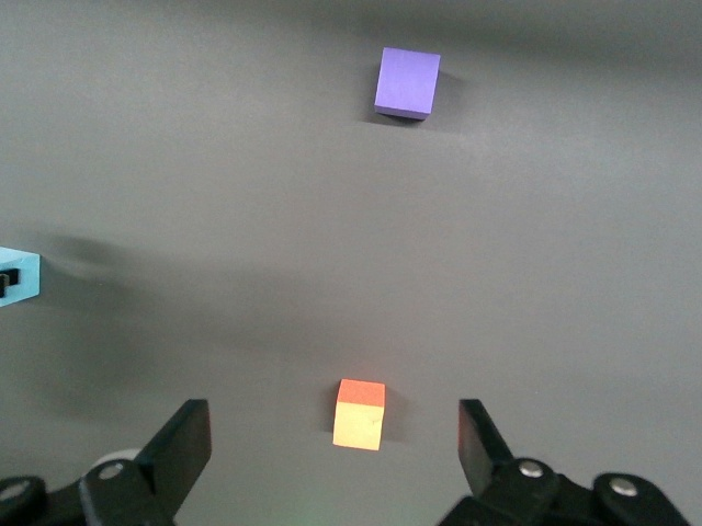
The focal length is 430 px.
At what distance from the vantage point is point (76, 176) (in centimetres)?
55.5

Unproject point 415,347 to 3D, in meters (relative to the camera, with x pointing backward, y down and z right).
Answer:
(-0.571, 0.112, 0.082)

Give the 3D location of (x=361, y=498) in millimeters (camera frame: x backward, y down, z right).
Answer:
(-625, 346, 11)

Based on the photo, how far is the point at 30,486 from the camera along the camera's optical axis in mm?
99

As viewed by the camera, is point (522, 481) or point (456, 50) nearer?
point (522, 481)

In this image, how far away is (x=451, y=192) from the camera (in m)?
0.53

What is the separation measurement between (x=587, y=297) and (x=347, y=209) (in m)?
0.33

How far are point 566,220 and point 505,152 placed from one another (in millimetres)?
115

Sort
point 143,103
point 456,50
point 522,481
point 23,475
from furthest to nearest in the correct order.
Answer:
1. point 23,475
2. point 143,103
3. point 456,50
4. point 522,481

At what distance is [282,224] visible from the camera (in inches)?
21.61

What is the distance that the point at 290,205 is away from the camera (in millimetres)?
543

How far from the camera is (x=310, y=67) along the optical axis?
0.51 meters

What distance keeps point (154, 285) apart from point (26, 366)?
0.802ft

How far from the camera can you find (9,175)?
56.2 centimetres

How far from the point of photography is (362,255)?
0.55m

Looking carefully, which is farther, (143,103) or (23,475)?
(23,475)

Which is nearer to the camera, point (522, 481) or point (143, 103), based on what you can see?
point (522, 481)

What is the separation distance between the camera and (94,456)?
0.64 metres

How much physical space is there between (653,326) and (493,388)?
0.718 ft

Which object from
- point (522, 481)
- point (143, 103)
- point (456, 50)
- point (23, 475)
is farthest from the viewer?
point (23, 475)

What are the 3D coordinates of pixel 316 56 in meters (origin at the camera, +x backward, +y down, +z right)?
(-0.505, -0.249, -0.045)

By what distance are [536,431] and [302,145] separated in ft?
1.64

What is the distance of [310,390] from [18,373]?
0.44 metres
